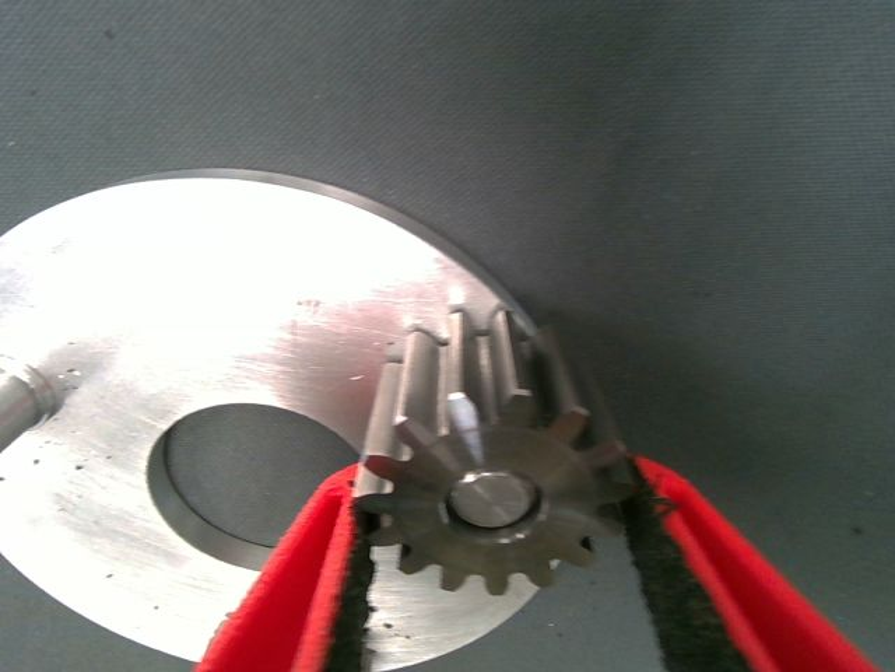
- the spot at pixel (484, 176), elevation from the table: 0.0 centimetres
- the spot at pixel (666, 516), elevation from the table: 4.2 centimetres
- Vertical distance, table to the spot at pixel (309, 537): 4.4 centimetres
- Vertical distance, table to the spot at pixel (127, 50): 0.0 centimetres
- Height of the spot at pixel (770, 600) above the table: 5.8 centimetres
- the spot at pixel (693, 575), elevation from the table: 5.2 centimetres
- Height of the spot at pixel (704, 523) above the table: 4.5 centimetres
